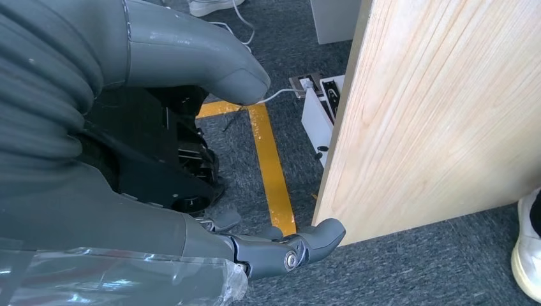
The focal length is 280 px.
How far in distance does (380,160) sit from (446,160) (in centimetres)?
12.9

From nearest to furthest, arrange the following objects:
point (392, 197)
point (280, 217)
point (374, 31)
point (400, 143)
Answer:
point (374, 31) < point (400, 143) < point (392, 197) < point (280, 217)

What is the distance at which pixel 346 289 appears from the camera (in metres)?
0.615

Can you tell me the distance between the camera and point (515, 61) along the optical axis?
253 mm

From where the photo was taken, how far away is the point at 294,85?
0.947 m

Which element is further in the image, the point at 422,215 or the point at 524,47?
the point at 422,215

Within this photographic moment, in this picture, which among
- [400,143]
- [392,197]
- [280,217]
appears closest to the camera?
[400,143]

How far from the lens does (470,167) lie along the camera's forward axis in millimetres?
442

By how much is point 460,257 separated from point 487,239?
0.306ft

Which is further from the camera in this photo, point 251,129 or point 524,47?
point 251,129

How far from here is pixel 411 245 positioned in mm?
662

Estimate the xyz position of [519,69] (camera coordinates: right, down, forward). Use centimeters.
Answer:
(24.2, -8.5, 26.4)

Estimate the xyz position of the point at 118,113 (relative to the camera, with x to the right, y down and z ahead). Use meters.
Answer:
(-0.128, -0.036, 0.230)

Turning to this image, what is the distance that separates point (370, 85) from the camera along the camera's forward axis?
0.773ft

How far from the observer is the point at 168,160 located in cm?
26.3

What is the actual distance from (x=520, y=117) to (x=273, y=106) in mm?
648

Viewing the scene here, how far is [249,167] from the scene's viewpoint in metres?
0.790

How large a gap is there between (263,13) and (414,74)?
110.4 cm

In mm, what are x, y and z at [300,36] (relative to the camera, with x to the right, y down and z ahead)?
(124, -484, 1096)

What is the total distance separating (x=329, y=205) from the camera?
438 millimetres

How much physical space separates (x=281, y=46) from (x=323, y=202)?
2.670 ft

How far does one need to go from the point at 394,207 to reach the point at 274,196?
31.5 centimetres

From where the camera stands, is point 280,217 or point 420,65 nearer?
point 420,65
